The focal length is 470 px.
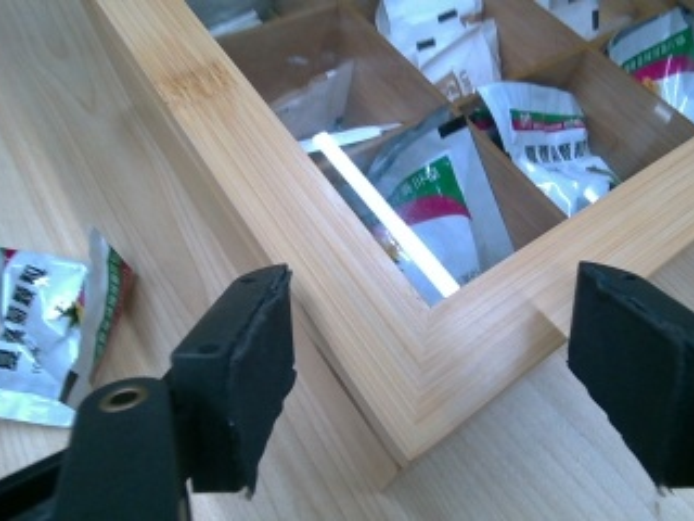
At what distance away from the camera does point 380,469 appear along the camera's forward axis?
171 millimetres

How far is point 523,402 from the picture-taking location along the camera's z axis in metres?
0.182

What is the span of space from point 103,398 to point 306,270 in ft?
0.177

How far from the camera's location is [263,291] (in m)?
0.082

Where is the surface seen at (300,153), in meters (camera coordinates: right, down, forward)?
(-0.012, -0.028, 0.123)

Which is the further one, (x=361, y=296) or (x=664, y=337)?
(x=361, y=296)

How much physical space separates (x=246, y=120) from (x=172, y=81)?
0.026m

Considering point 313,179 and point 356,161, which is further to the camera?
point 356,161

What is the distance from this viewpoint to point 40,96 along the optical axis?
0.262 m

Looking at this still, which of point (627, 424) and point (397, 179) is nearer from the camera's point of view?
point (627, 424)

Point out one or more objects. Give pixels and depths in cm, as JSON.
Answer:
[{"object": "loose sachet", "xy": [35, 315], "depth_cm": 18.6}]

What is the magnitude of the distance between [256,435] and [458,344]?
4.9 centimetres

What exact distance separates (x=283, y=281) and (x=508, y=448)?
132mm

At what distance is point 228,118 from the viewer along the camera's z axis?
131mm

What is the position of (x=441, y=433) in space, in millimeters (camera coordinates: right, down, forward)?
(19, 35, 93)

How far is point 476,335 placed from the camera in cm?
10.4

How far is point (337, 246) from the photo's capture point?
114 mm

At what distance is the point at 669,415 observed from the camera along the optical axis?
0.064m
